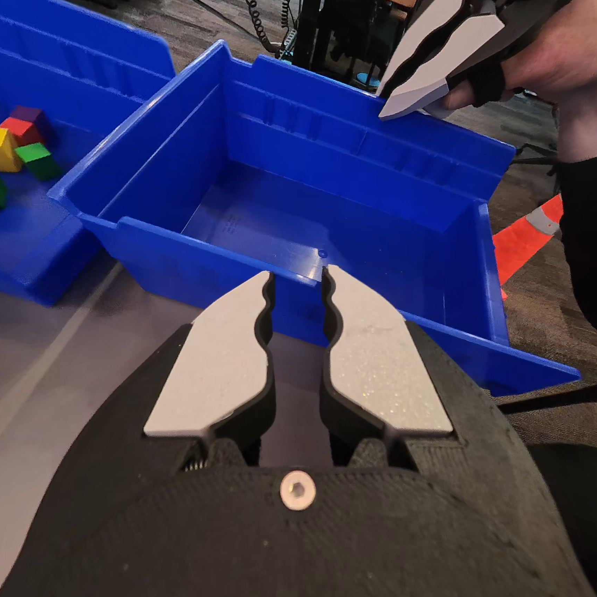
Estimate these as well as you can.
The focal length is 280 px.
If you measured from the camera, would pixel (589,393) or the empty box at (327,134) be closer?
empty box at (327,134)
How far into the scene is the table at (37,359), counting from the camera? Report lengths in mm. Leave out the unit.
189
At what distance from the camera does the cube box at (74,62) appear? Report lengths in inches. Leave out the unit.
9.6
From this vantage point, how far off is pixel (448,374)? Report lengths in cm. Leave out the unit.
7.5
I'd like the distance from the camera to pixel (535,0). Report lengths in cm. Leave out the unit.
17.3
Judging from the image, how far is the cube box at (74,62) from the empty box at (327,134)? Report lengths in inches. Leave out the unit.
9.1
